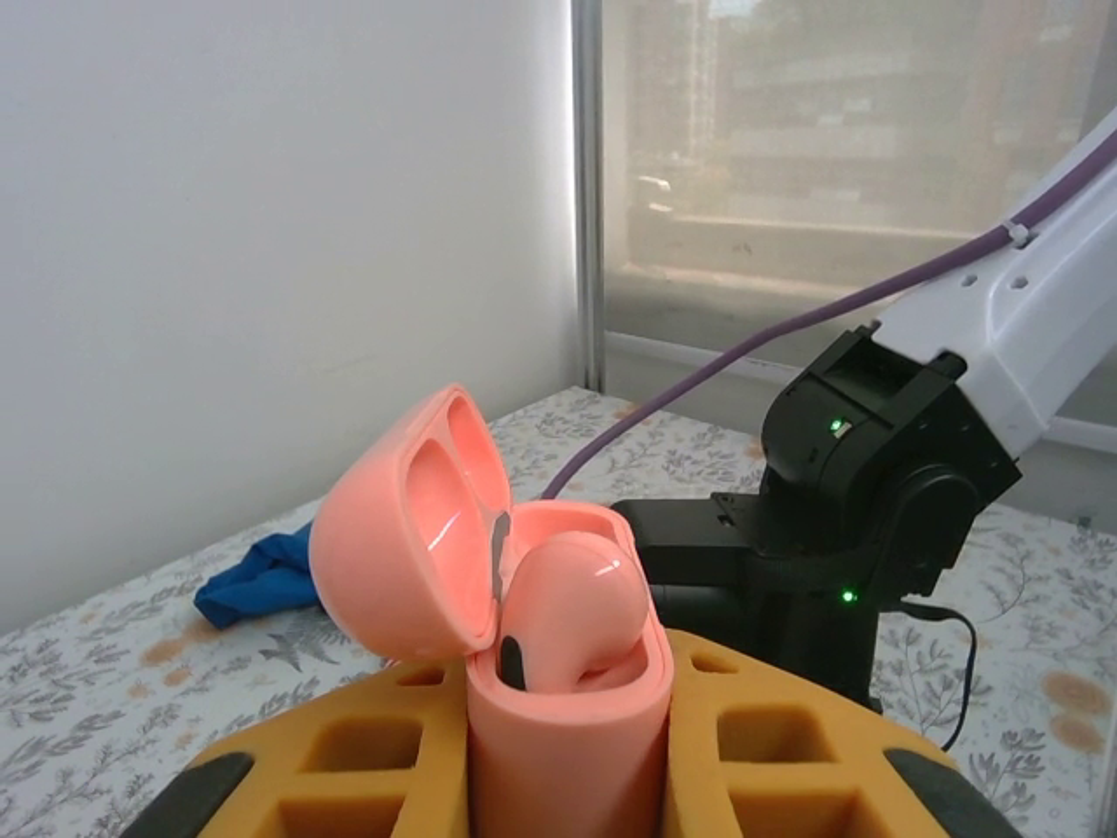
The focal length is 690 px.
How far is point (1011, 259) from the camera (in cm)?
24.7
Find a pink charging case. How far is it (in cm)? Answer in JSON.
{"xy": [444, 540], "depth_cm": 7.6}
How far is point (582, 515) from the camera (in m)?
0.110
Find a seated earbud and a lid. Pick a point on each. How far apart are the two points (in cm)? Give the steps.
Seated earbud: pixel (576, 601), depth ≈ 7.0 cm
Lid: pixel (409, 533), depth ≈ 6.1 cm
Gap in the image plane ≈ 1.7 cm
Depth gap = 7.0 − 6.1 = 0.9 cm
Straight-line distance = √(gap in the image plane² + depth gap²) = √(1.7² + 0.9²) = 1.9 cm
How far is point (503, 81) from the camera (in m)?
0.871
